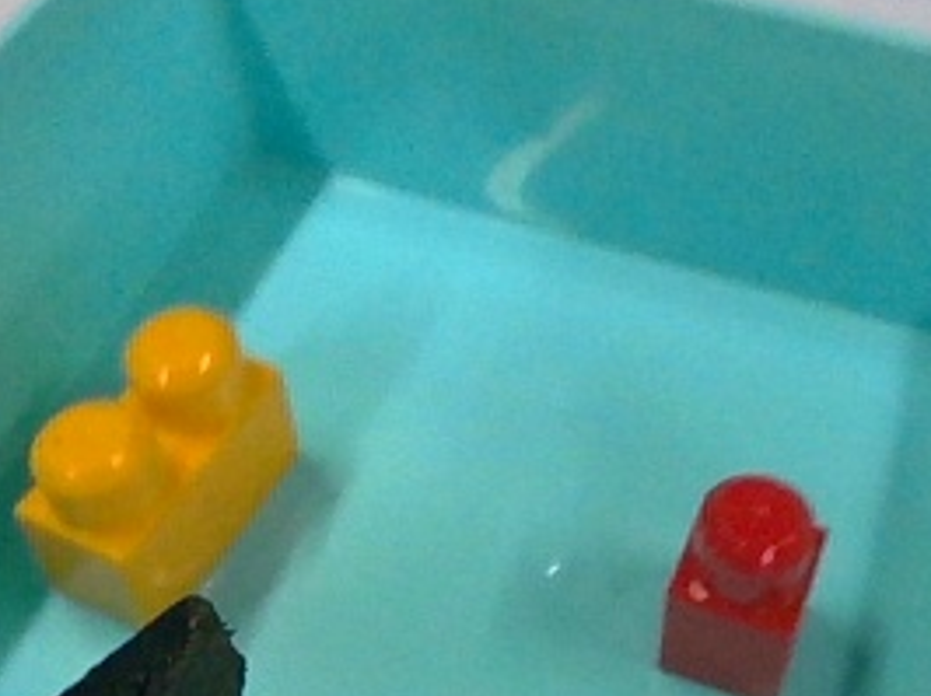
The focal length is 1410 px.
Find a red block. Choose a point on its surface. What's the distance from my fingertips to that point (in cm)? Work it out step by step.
Where the fingertips would meet: pixel (803, 619), depth ≈ 10.1 cm
Red block: pixel (740, 582), depth ≈ 30.6 cm
Forward = object depth - fingertip depth = 30.6 - 10.1 = 20.5 cm
Right of the fingertips ≈ 0.4 cm
Down from the fingertips ≈ 3.8 cm
Straight-line distance = sqrt(forward^2 + right^2 + down^2) = sqrt(20.5^2 + 0.4^2 + 3.8^2) = 20.9 cm
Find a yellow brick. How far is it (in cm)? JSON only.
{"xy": [155, 452], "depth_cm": 30.8}
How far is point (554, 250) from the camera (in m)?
0.430
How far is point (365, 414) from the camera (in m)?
0.383
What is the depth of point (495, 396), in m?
0.391
